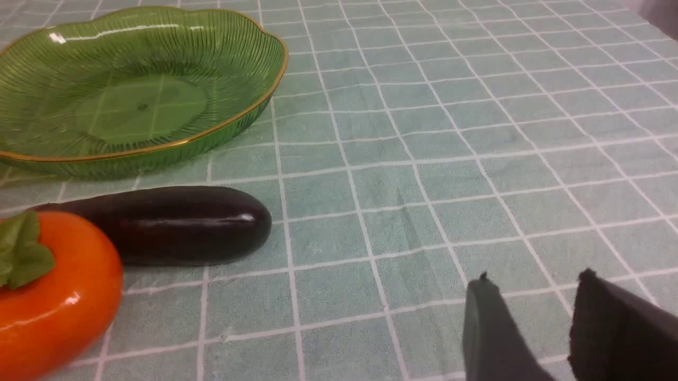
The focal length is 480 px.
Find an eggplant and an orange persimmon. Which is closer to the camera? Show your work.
Eggplant: pixel (170, 225), depth: about 26.0 cm
Orange persimmon: pixel (57, 311), depth: about 20.4 cm
Comparison: 20.4 < 26.0
Closer to the camera: orange persimmon
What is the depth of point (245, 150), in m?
0.366
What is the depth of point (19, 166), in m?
0.321
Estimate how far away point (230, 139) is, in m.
0.362
